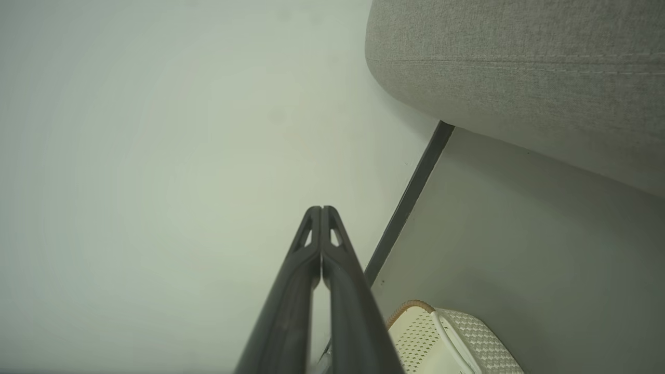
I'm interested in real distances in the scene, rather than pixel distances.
how far apart the spot at (x=414, y=95) and the spot at (x=68, y=336) The distance of the spot at (x=414, y=95) from the spot at (x=68, y=336) is about 1.021 meters.
The spot at (x=572, y=179) nearer to the lens than the spot at (x=366, y=256)? Yep.
The spot at (x=366, y=256) from the spot at (x=568, y=259), distance? Between the spot at (x=366, y=256) and the spot at (x=568, y=259), the distance is 0.472 meters.
Which one is farther, camera-wise: the spot at (x=169, y=284) or the spot at (x=414, y=95)? Comparing how far the spot at (x=169, y=284) and the spot at (x=414, y=95) are from the camera, the farther is the spot at (x=169, y=284).
Distance of the spot at (x=384, y=107) relative to the spot at (x=169, y=284)? The distance separating the spot at (x=169, y=284) and the spot at (x=384, y=107) is roughly 0.686 meters.
Estimate the camera's range to the spot at (x=568, y=259). The distance between the camera and the spot at (x=568, y=259) comes out to 0.366 meters.
